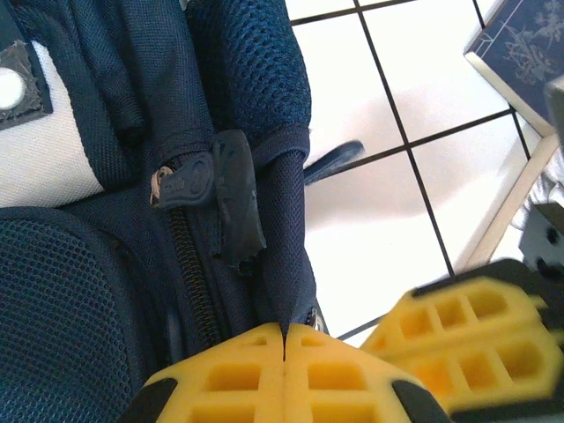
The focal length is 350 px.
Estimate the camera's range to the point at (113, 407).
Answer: Looks like 13.7 centimeters.
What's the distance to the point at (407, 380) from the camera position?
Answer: I'd say 6.4 centimeters.
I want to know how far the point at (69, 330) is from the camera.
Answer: 14.0 centimeters.
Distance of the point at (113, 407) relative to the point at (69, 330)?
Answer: Best guess: 3.6 centimeters.
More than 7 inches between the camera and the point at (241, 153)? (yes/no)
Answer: no
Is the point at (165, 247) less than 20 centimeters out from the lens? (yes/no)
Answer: yes
